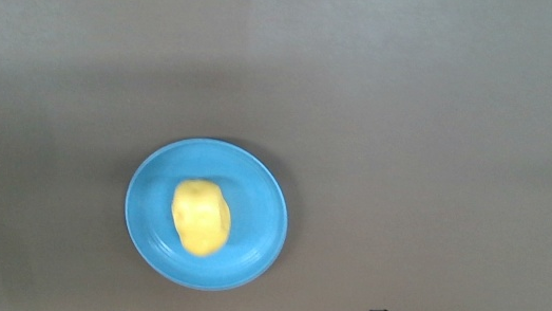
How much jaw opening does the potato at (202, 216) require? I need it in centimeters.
About 6.3 centimeters.
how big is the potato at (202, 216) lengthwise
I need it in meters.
Roughly 0.089 meters.
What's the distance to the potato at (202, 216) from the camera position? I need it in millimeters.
458 millimeters or so.
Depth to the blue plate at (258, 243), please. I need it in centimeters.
Maybe 51.1 centimeters.
